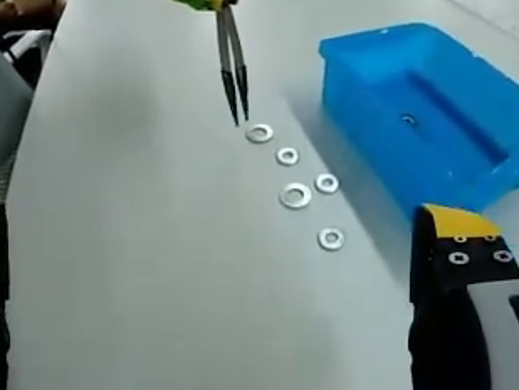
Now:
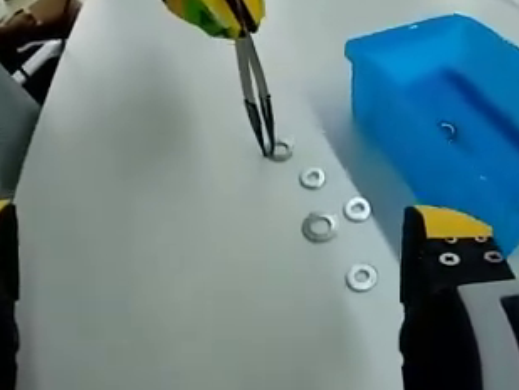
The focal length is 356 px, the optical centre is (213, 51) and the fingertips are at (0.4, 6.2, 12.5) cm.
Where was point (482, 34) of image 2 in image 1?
[446, 42]
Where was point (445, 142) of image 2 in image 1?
[407, 131]
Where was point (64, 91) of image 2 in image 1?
[53, 80]
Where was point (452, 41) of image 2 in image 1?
[418, 47]
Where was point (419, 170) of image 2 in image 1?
[382, 153]
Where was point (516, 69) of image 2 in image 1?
[474, 74]
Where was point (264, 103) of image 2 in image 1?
[239, 73]
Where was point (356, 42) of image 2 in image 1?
[330, 42]
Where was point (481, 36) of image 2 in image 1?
[444, 44]
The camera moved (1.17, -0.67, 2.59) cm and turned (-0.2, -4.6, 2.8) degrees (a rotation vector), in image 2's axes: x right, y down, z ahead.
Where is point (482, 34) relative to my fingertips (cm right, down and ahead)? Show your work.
Match in image 1: (446, 42)
Lens distortion: too large to triangulate
Depth ≈ 21.1 cm
Right of the camera ≈ 20.3 cm
Down from the camera ≈ -1.2 cm
From the fingertips = (right, down, depth) − fingertips = (20.3, -1.2, 21.1) − (0.4, 6.2, 12.5) = (19.9, -7.4, 8.6) cm
If I closed now, would that point be between the fingertips? no
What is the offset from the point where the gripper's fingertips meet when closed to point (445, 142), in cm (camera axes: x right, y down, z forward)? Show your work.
Match in image 1: (407, 131)
Lens distortion: too large to triangulate
Depth ≈ 13.7 cm
Right of the camera ≈ 10.9 cm
Down from the camera ≈ 4.3 cm
From the fingertips = (right, down, depth) − fingertips = (10.9, 4.3, 13.7) − (0.4, 6.2, 12.5) = (10.5, -1.9, 1.2) cm
If I closed now, would that point be between the fingertips? no
